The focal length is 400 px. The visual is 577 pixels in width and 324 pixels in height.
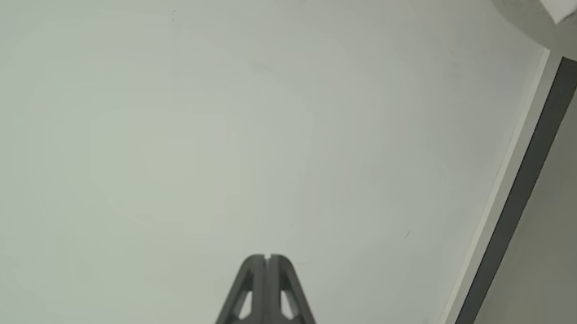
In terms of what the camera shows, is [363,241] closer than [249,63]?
No

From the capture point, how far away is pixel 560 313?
0.611 m

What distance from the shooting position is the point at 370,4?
601 mm

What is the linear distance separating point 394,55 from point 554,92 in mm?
262

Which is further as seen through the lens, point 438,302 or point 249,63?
point 438,302

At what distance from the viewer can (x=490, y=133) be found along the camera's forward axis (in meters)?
0.681

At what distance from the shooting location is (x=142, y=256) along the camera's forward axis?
681mm

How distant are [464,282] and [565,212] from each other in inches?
8.46

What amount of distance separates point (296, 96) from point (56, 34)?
0.339 meters

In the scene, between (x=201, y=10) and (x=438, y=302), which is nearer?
(x=201, y=10)

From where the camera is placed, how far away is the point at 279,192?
67.2cm

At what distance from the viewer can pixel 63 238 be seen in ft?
2.148

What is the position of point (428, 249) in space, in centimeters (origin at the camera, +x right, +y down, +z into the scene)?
(25.6, 16.2, 74.0)

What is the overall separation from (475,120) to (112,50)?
0.554 meters

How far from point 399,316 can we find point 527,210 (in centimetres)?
30.5

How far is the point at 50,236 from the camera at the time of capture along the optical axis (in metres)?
0.651

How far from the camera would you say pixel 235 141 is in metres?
0.638

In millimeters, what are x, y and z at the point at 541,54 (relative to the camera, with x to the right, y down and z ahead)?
(373, -156, 646)

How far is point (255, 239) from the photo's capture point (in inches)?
27.34

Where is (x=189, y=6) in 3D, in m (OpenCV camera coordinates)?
(-0.136, -0.205, 0.576)

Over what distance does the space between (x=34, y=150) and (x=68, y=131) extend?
0.063m
